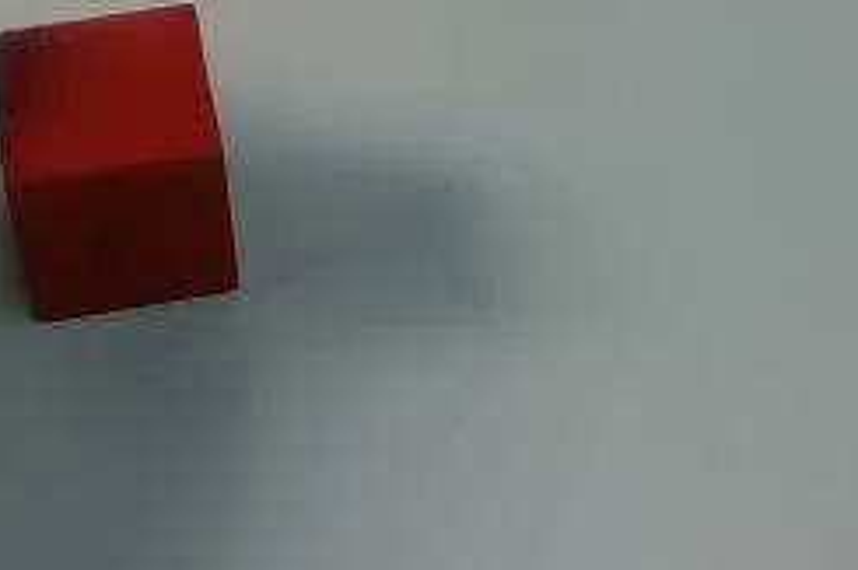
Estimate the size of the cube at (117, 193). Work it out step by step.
Actual span: about 6.6 cm
Edges: (90, 22), (135, 305)
Span in the image = sqrt((135 - 90)^2 + (305 - 22)^2) = 287 px
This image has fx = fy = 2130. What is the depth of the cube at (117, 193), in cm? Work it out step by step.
Distance = focal length * actual span / span in the image = 2130 * 6.6 / 287 = 49.0 cm
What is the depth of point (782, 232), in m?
0.511
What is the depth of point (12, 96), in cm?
47.7
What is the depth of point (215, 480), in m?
0.469
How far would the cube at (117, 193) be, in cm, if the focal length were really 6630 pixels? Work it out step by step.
Distance = focal length * actual span / span in the image = 6630 * 6.6 / 287 = 152.5 cm
